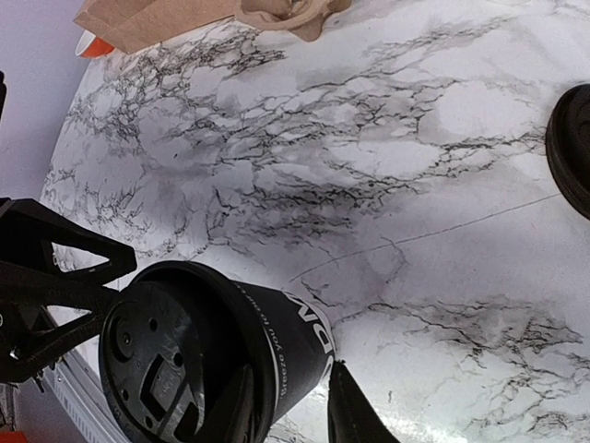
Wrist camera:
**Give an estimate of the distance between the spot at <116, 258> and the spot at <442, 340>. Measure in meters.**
Roughly 0.190 m.

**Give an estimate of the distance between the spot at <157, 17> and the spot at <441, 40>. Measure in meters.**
Roughly 0.343 m.

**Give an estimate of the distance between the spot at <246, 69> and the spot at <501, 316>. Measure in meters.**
Roughly 0.289 m.

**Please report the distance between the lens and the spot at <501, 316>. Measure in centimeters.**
Close to 14.5 cm.

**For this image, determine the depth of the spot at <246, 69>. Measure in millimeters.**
It's roughly 282 mm from the lens.

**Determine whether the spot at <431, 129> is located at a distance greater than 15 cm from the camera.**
Yes

